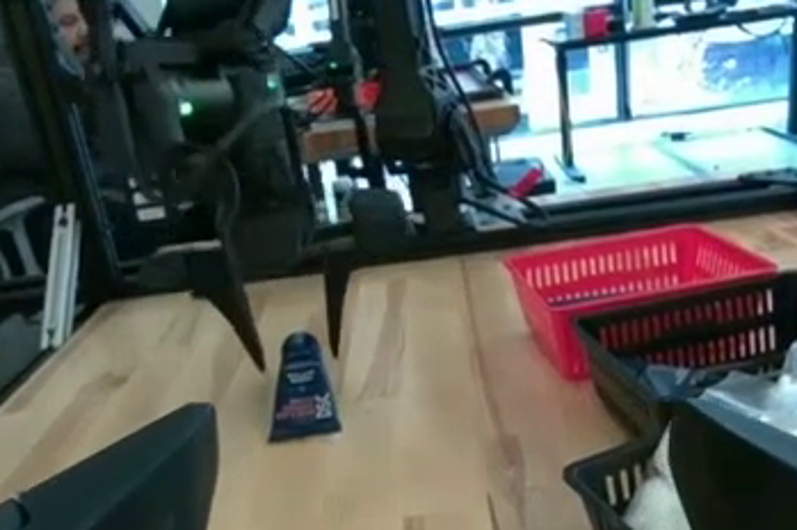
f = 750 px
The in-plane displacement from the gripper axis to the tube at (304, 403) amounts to 2.8 inches to the left and 6.6 inches down.
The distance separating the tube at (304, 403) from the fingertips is 15.4 inches.
